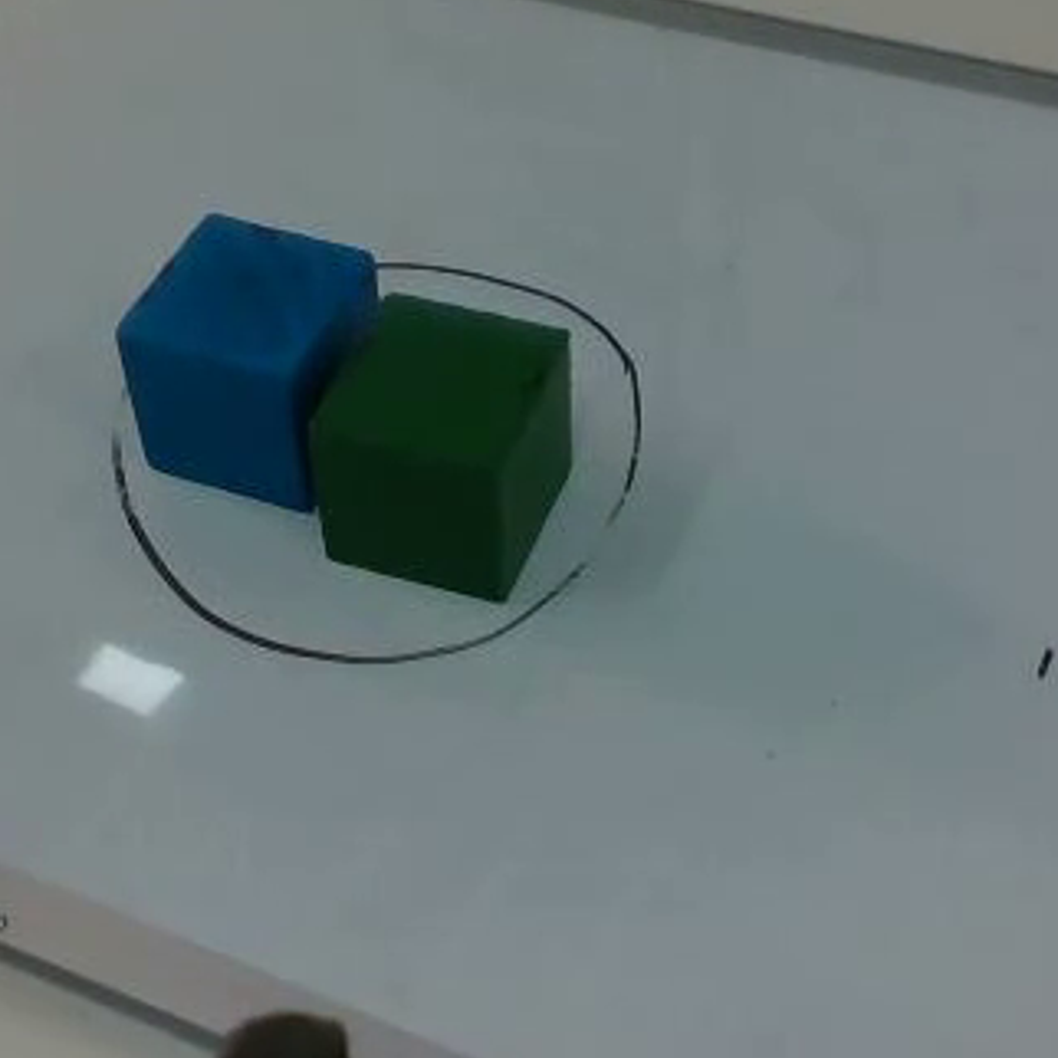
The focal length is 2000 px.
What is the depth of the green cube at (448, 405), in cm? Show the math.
True span ≈ 6.7 cm
Edges: (411, 575), (470, 309)
Span in pixels = √((470 - 411)² + (575 - 309)²) = 272 px
Depth = focal length · true span / span in pixels = 2000 · 6.7 / 272 = 49.3 cm
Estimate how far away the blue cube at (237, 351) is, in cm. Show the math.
True span ≈ 6.8 cm
Edges: (200, 482), (272, 229)
Span in pixels = √((272 - 200)² + (482 - 229)²) = 263 px
Depth = focal length · true span / span in pixels = 2000 · 6.8 / 263 = 51.7 cm
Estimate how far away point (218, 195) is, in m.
0.617
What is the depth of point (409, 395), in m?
0.476
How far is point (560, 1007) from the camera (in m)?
0.424
